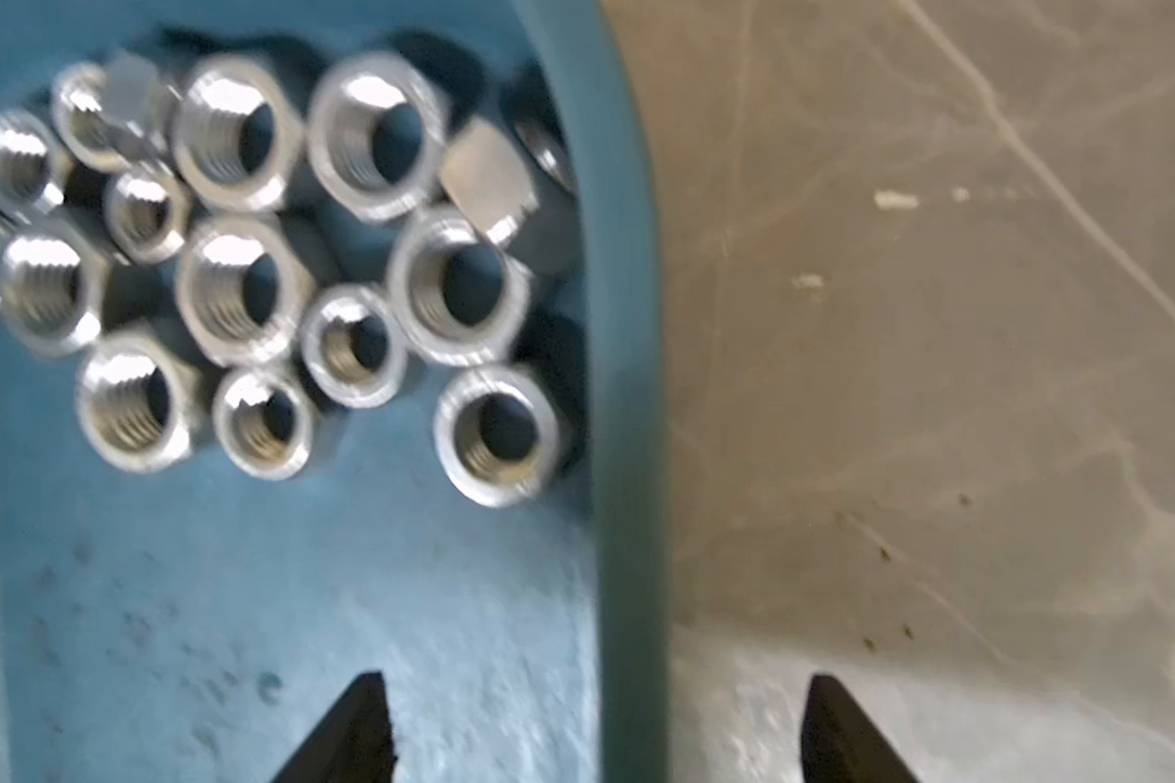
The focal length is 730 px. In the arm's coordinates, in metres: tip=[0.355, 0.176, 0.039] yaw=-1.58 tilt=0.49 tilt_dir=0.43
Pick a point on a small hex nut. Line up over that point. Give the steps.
Small hex nut: pixel (506, 193)
Where the gripper would land: (620, 605)
Gap right in the image ≈ -0.015 m
Gap up in the image ≈ 0.065 m
Image right, in the arm's axes = (cos(yaw), sin(yaw)) = (cos(-1.58), sin(-1.58)) = (-0.009, -1.000)
Image up, in the arm's axes = (-sin(yaw), cos(yaw)) = (1.000, -0.009)
Move = gap right × image right + gap up × image up = -0.015 × (-0.009, -1.000) + 0.065 × (1.000, -0.009) = (0.065, 0.014) m
New position = tip + move = (0.355, 0.176) + (0.065, 0.014) = (0.420, 0.190) m
Length of the move = √(0.065² + 0.014²) = 0.066 m
Lined up before the move (within 0.02 m)? 0.066 ≥ 0.02, so no
